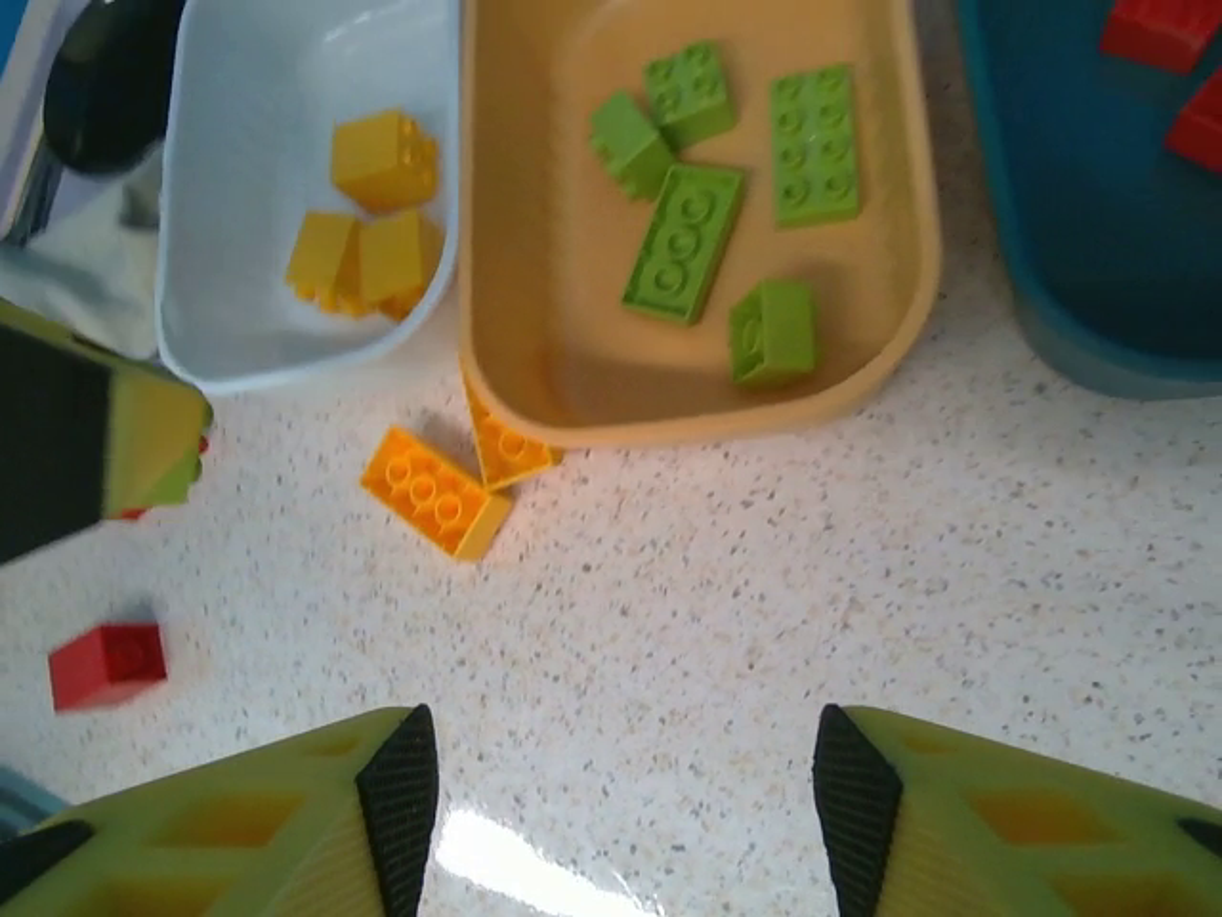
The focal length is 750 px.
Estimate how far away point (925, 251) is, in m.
0.22
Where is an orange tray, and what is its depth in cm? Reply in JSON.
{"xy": [554, 306], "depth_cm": 32.5}
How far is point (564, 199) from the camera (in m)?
0.34
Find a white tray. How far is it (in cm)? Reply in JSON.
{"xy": [249, 115], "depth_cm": 39.3}
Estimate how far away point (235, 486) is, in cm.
38.9
